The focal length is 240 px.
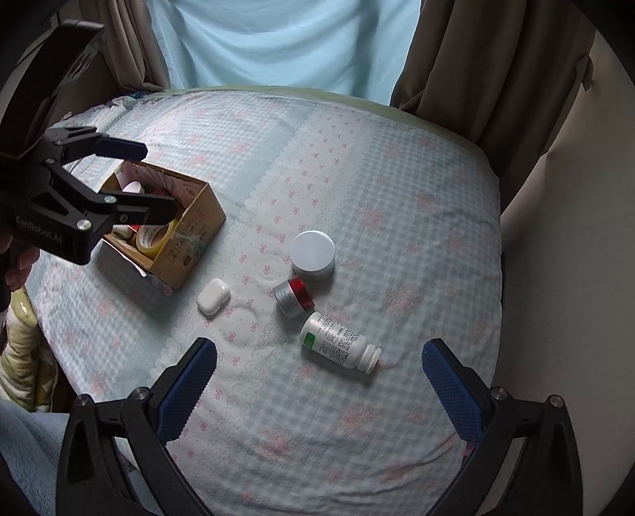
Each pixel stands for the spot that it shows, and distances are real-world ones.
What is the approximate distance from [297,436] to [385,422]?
0.388ft

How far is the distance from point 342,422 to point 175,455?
263 mm

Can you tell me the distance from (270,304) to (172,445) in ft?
0.93

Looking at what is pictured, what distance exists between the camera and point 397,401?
0.929 feet

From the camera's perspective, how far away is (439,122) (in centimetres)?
55.1

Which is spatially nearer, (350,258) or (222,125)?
(350,258)

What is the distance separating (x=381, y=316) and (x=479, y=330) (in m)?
0.17

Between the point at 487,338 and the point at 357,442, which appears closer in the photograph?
the point at 357,442

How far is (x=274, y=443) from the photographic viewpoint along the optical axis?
0.853 ft

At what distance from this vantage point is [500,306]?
1.101 feet

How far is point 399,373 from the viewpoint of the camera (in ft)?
0.99

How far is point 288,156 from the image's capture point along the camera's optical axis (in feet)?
1.55

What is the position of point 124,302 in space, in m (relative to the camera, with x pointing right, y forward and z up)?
(-0.361, 0.347, -0.061)

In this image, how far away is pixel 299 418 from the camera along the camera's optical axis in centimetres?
27.8

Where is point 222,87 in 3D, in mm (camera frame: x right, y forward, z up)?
(-336, 637, 643)

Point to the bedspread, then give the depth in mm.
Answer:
(357, 179), 441 mm

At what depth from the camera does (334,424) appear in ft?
0.90

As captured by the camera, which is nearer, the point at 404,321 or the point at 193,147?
the point at 404,321
